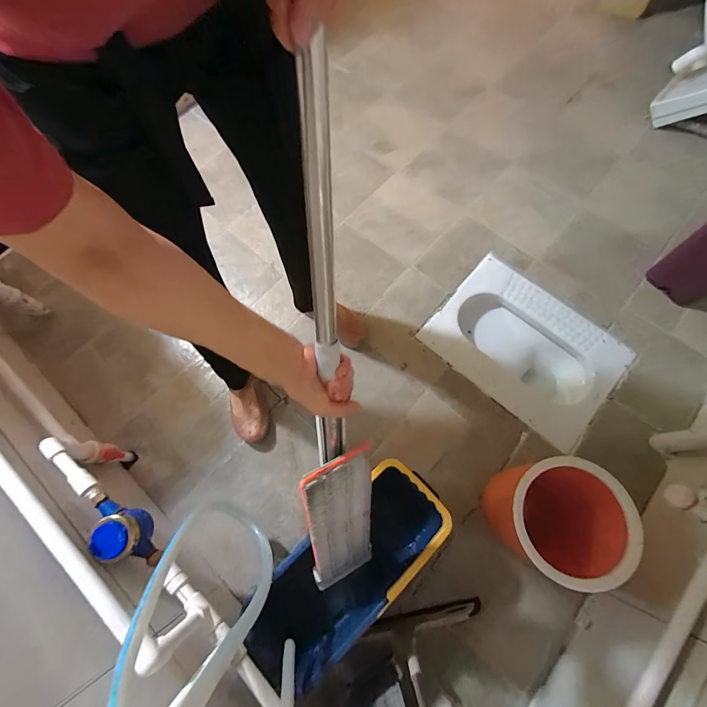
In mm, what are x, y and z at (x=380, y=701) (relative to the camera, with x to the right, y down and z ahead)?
(53, 673, 666)

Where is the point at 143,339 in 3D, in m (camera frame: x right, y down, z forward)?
(-0.642, -0.042, 1.055)

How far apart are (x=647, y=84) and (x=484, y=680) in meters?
2.04

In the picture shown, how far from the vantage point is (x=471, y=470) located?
2.909ft

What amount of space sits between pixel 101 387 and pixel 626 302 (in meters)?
1.62

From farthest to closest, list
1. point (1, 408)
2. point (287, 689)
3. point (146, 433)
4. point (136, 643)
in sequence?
1. point (146, 433)
2. point (1, 408)
3. point (287, 689)
4. point (136, 643)

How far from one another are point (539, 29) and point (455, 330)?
1.45m

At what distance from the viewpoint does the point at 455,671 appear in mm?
748

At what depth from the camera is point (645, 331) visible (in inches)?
41.13

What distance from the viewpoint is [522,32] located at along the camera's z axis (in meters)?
1.50

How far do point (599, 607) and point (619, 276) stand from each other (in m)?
0.94

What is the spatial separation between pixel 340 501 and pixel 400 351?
0.55 m

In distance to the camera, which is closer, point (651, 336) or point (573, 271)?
point (651, 336)

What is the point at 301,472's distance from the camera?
93.0cm

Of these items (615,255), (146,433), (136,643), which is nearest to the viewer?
(136,643)

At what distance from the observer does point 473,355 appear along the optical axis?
1015mm

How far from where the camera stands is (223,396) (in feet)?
3.25

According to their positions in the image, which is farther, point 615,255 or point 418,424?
point 615,255

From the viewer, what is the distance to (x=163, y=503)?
87.7 centimetres

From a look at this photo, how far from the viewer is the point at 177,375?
1021 millimetres

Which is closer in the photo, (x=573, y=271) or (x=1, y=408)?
(x=1, y=408)

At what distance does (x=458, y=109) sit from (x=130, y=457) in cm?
188.5

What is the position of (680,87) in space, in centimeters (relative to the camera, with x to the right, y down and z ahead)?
(108.9, -88.7, 114.8)
